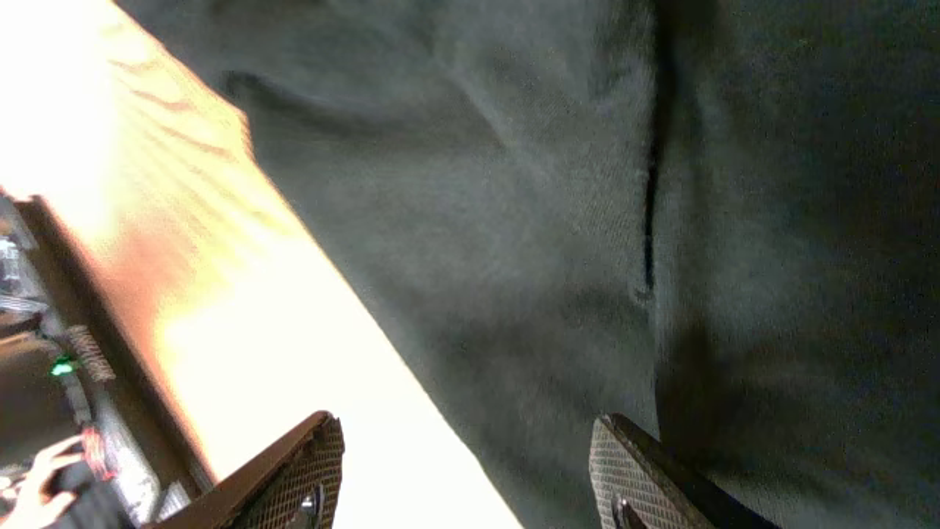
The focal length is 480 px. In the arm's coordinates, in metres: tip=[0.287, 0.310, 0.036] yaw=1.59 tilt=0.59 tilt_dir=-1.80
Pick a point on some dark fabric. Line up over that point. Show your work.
Dark fabric: pixel (608, 185)
Going straight down, the gripper lands at: (552, 354)
Error right in the image ≈ 0.013 m
Error up in the image ≈ 0.046 m
Image right, in the arm's axes = (cos(yaw), sin(yaw)) = (cos(1.59), sin(1.59)) = (-0.019, 1.000)
Image up, in the arm's axes = (-sin(yaw), cos(yaw)) = (-1.000, -0.019)
Move = error right × image right + error up × image up = 0.013 × (-0.019, 1.000) + 0.046 × (-1.000, -0.019) = (-0.046, 0.012) m
Goal = tip + move = (0.287, 0.310) + (-0.046, 0.012) = (0.241, 0.322) m
Distance to move = √((-0.046)² + 0.012²) = 0.048 m
Lined up before the move (within 0.02 m)? 0.048 ≥ 0.02, so no
